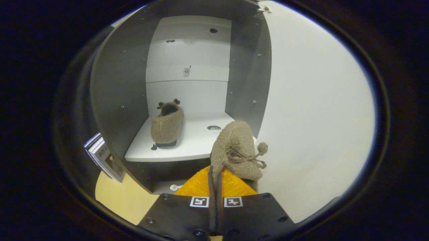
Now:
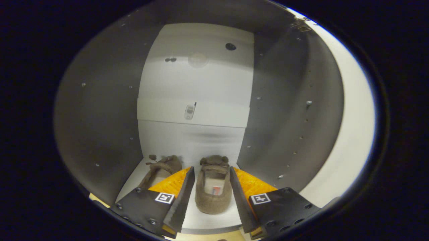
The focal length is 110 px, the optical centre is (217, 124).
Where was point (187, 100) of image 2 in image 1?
[184, 65]
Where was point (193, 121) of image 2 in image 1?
[189, 78]
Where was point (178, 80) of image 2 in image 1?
[177, 52]
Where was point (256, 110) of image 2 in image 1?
[233, 68]
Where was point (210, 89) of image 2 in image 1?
[200, 57]
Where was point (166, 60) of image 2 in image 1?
[167, 41]
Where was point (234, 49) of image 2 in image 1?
[216, 32]
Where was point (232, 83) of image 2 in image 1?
[215, 52]
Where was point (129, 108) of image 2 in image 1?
[142, 73]
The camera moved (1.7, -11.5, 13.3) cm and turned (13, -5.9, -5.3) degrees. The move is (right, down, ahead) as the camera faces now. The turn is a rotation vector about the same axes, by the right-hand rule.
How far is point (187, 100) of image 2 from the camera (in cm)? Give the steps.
Same point in image 1: (184, 65)
Lens distortion: too large to triangulate
Depth ≈ 30.2 cm
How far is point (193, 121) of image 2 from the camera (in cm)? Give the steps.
Same point in image 1: (189, 78)
Lens distortion: too large to triangulate
Depth ≈ 32.0 cm
